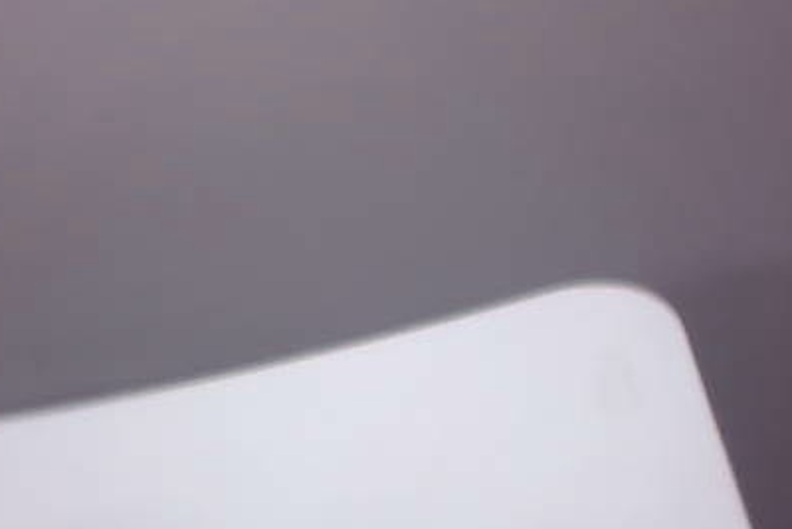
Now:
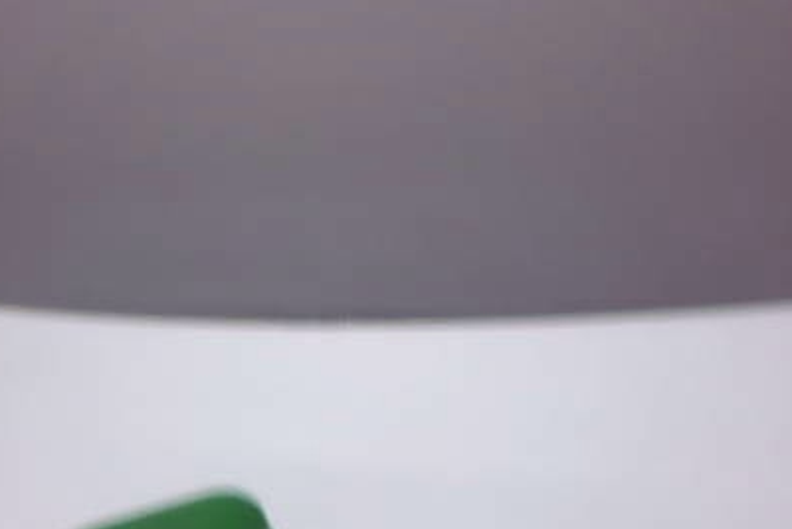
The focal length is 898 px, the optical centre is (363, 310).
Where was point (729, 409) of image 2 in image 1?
[506, 397]
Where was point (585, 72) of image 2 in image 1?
[350, 113]
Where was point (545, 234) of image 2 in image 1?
[350, 269]
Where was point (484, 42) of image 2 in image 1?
[251, 99]
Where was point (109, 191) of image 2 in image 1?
out of view
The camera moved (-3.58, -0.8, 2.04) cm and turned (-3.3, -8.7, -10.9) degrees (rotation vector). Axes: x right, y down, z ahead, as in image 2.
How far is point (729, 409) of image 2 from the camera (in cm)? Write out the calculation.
Same point in image 1: (506, 397)
Lens distortion: small
Without the rotation = (506, 397) rotated by (3.3, 8.7, 10.9) degrees = (634, 387)
Disparity in x = 634 - 729 = -95 px
Pixels from centre = 634 - 363 = 271 px
Depth = (focal length * move right - pixels from centre * move ahead) / disparity = (898 * (-3.58) - 271 * 2.04) / (-95) = (-3214.84 - 552.84) / (-95) = -3767.68 / (-95) = 39.7 cm
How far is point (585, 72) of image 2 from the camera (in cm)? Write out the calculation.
Same point in image 1: (350, 113)
Lens distortion: small
Without the rotation = (350, 113) rotated by (3.3, 8.7, 10.9) degrees = (531, 70)
Disparity in x = 531 - 585 = -54 px
Pixels from centre = 531 - 363 = 168 px
Depth = (focal length * move right - pixels from centre * move ahead) / disparity = (898 * (-3.58) - 168 * 2.04) / (-54) = (-3214.84 - 342.72) / (-54) = -3557.56 / (-54) = 65.9 cm
